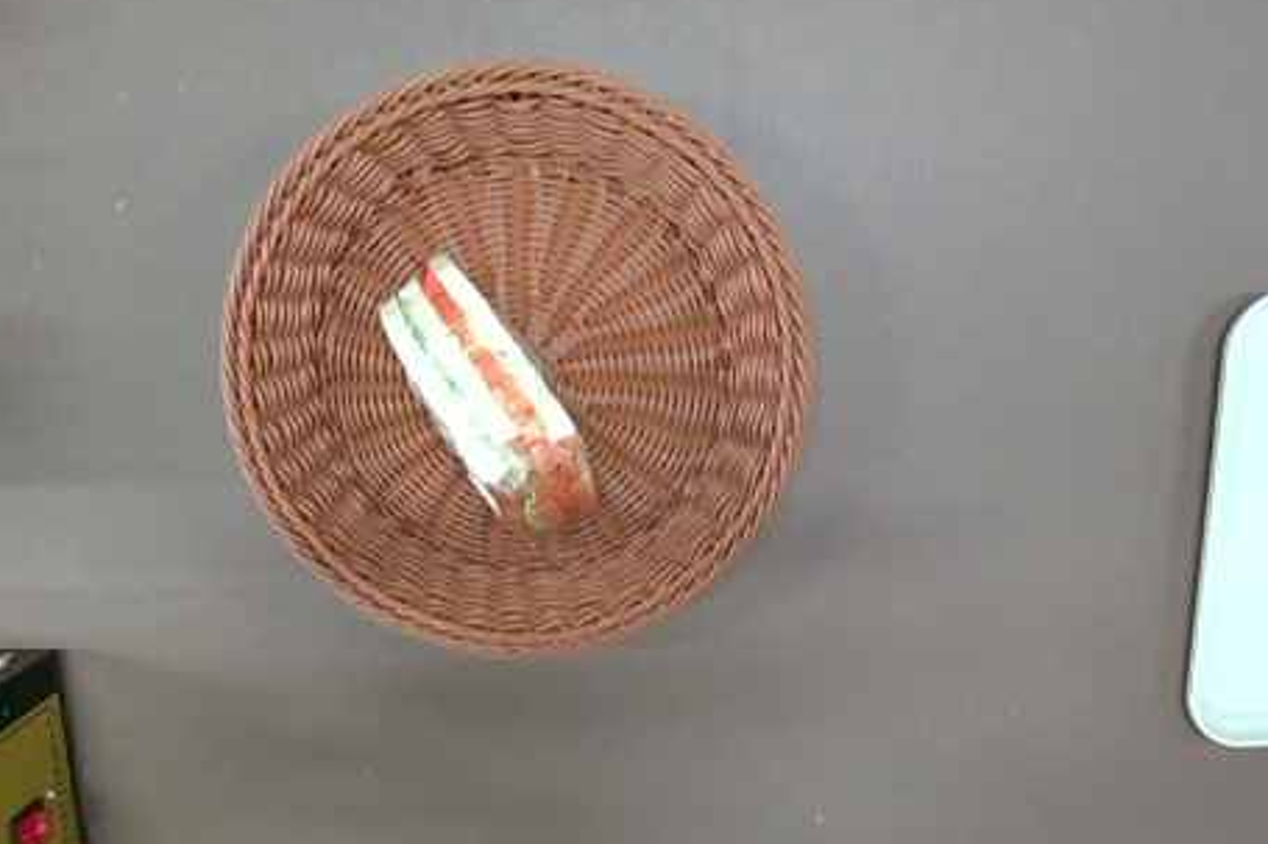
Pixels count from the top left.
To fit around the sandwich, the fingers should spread 5.0 cm.
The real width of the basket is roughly 29.2 cm.
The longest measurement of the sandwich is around 14.0 cm.
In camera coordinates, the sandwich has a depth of 49.2 cm.
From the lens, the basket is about 57.3 cm away.
